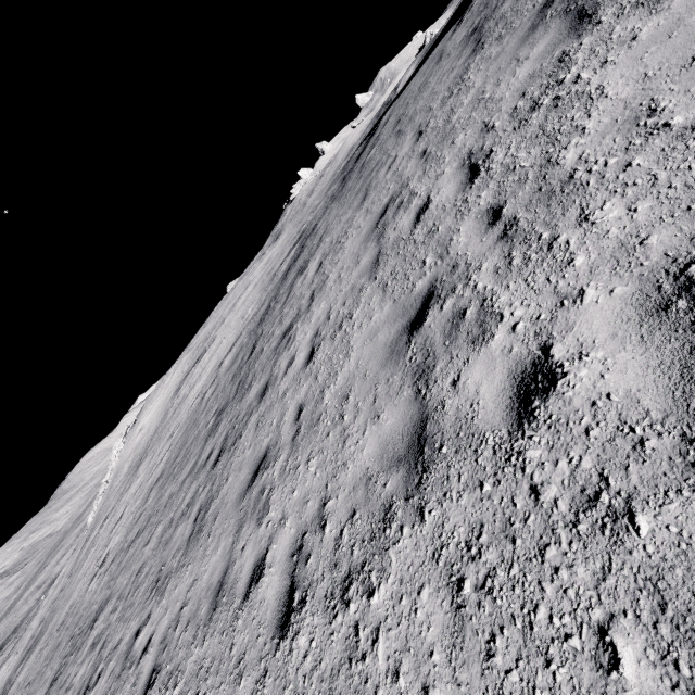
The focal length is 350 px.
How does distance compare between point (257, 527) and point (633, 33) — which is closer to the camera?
point (633, 33)

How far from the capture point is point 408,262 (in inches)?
208

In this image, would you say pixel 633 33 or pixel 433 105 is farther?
pixel 433 105

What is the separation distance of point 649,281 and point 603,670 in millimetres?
2144

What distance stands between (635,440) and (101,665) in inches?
472

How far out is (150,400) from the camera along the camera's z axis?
3525 centimetres

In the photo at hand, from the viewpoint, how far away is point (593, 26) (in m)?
4.20

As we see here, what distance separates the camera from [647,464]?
1800 mm

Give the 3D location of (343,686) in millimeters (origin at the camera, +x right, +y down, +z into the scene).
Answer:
(-29, 2556, 2617)

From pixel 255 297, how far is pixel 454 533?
19.4 meters

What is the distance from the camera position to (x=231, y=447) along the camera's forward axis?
824cm

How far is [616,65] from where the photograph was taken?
3.51 meters

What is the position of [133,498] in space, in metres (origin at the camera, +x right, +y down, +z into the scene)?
(-11.40, 8.05, 18.47)

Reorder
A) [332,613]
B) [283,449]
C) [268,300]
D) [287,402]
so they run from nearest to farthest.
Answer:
[332,613]
[283,449]
[287,402]
[268,300]

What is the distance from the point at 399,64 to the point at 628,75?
3380 inches

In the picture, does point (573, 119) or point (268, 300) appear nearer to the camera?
point (573, 119)

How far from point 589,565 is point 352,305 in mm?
5085

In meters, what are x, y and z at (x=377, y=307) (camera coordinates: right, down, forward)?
(0.47, -0.62, 5.42)

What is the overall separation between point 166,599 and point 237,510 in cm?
272

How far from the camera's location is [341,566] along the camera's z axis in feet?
10.7

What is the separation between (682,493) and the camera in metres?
1.64

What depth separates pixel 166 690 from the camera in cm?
490

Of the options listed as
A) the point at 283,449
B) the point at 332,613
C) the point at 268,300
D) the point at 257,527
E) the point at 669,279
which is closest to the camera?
the point at 669,279
